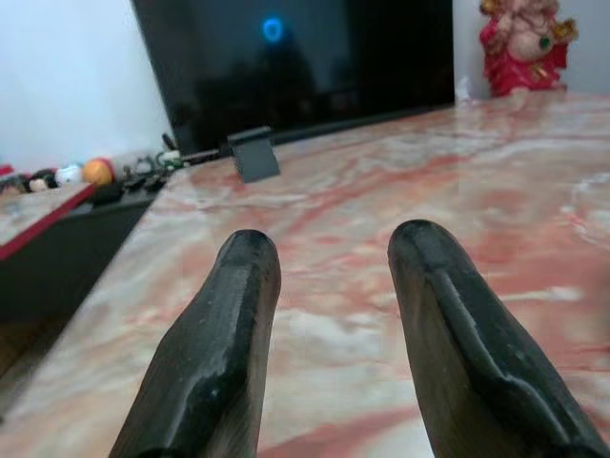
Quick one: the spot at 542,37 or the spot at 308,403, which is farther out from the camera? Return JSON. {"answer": "spot at 542,37"}
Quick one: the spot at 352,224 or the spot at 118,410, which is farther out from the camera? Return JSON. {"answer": "spot at 352,224"}
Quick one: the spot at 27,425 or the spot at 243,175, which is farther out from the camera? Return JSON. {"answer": "spot at 243,175"}
